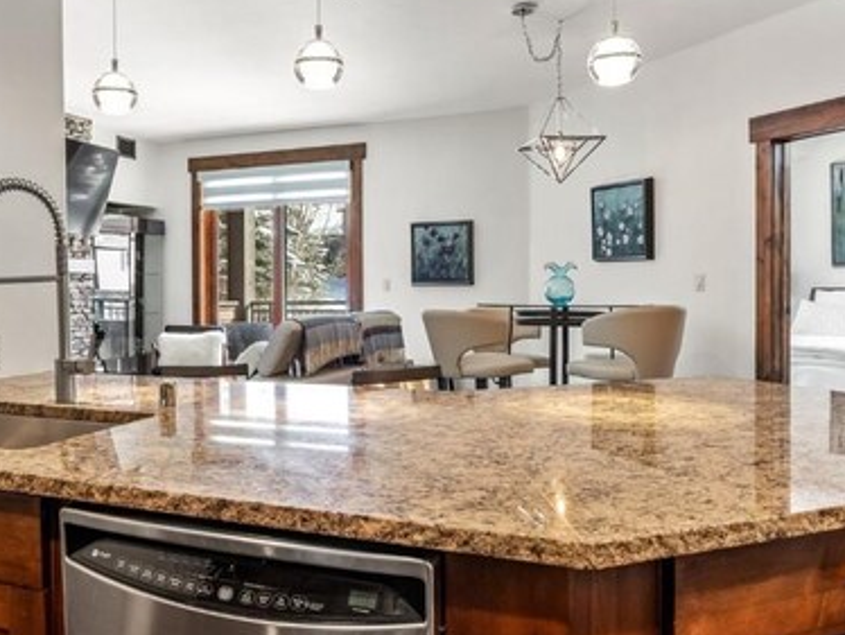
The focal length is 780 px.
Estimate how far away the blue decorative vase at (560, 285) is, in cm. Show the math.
Opposite edges: (560, 262), (560, 309)
True size ≈ 31.6 cm
Apparent size = 309 - 262 = 47 px
Distance from the camera = focal length × true size / apparent size = 780 × 31.6 / 47 = 524.4 cm
